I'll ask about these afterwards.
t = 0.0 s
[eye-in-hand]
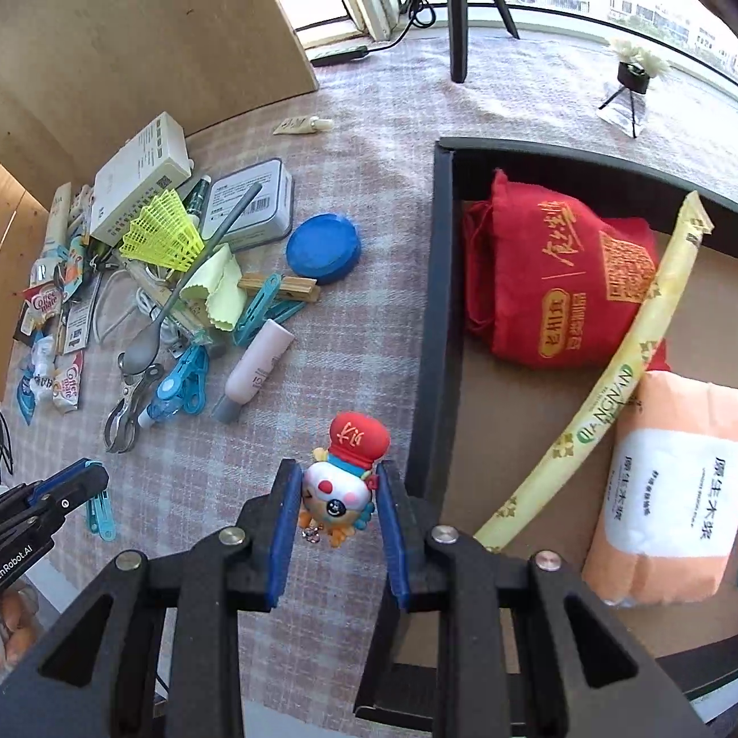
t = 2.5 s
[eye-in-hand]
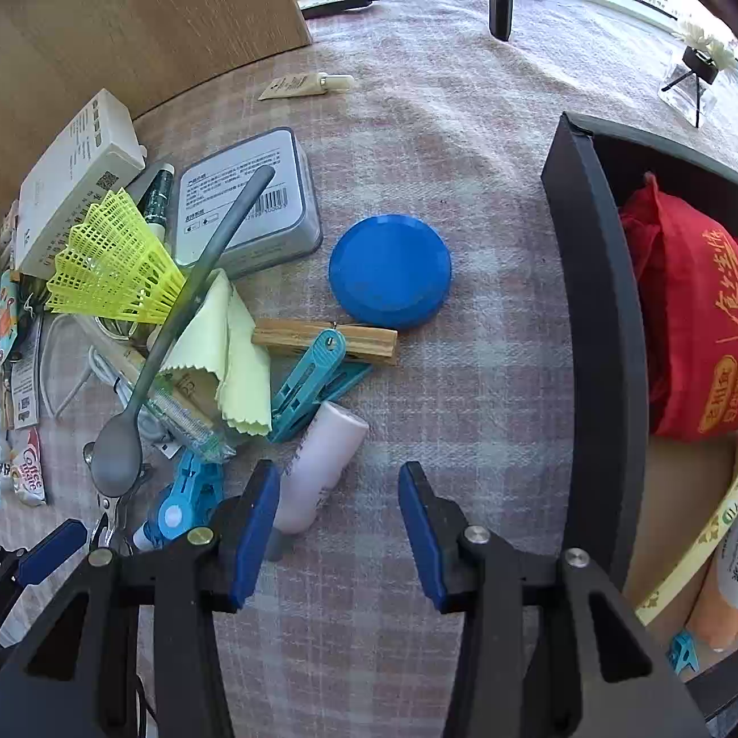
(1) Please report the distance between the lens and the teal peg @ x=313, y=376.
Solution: 0.123 m
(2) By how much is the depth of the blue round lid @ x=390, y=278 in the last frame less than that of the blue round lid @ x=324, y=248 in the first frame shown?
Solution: 0.081 m
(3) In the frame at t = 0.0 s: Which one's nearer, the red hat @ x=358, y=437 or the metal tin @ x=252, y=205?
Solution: the red hat
